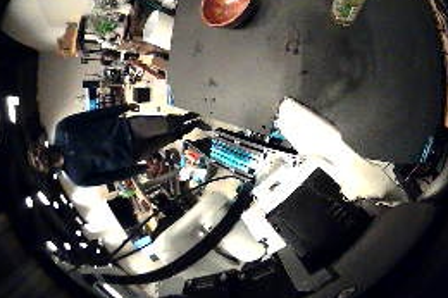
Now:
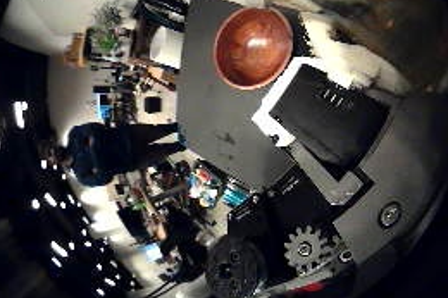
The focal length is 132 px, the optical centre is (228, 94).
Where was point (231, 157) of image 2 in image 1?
[214, 99]
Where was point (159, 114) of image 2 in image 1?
[148, 104]
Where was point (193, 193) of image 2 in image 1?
[183, 176]
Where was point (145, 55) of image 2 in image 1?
[138, 38]
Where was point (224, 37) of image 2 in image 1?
out of view
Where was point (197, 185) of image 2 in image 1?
[186, 165]
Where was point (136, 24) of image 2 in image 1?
[132, 9]
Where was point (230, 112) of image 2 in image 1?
[213, 59]
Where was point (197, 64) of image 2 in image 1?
[186, 25]
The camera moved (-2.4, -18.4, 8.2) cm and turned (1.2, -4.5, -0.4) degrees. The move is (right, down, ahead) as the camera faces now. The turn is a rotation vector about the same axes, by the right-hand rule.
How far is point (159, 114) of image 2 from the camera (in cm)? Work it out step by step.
Same point in image 1: (148, 104)
Lens distortion: too large to triangulate
Depth by eye ≈ 293.2 cm
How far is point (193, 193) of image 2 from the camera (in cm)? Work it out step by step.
Same point in image 1: (183, 176)
Lens distortion: too large to triangulate
Depth by eye ≈ 134.1 cm
